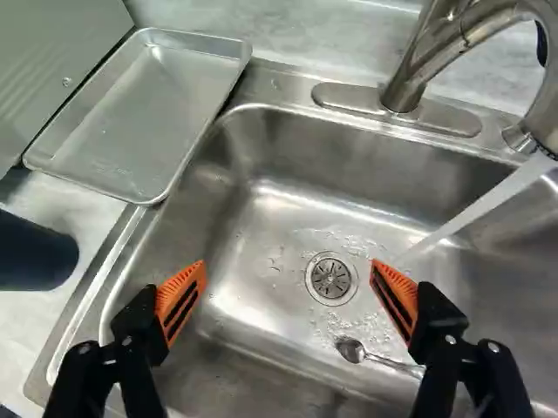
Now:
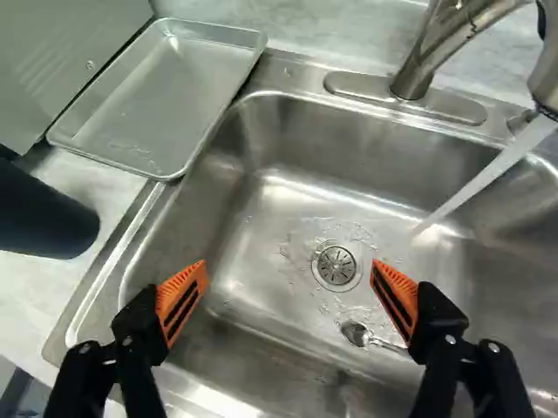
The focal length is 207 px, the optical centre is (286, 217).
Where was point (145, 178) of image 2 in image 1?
[125, 203]
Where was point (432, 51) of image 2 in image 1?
[423, 64]
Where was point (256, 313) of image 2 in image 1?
[248, 332]
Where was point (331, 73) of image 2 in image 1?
[319, 84]
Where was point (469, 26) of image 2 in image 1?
[462, 41]
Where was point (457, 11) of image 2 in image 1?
[449, 24]
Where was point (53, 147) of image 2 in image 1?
[31, 169]
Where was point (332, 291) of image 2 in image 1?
[326, 305]
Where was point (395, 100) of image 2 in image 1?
[386, 113]
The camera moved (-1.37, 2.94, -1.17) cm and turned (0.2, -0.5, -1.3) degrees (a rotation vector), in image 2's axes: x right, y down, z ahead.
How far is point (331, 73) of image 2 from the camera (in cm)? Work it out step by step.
In image 1: (319, 84)
Lens distortion: small
With the camera's turn undone = (319, 84) rotated by (-0.2, 0.5, 1.3) degrees = (324, 86)
Parallax in y = 86 - 73 = 13 px
Pixels from centre = 86 - 217 = -131 px
Depth = (focal length * move down - pixels from centre * move ahead) / parallax = (207 * 2.94 - (-131) * (-1.17)) / 13 = (608.58 - 153.27) / 13 = 455.31 / 13 = 35.0 cm
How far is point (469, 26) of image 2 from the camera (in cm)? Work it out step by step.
In image 1: (462, 41)
Lens distortion: too large to triangulate
Estimated depth ~ 18.9 cm
